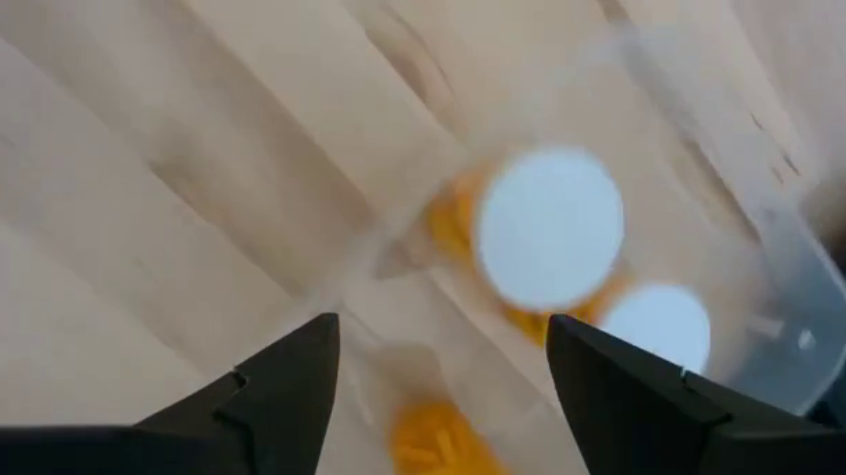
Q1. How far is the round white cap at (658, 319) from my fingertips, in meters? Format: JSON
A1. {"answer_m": 0.070}

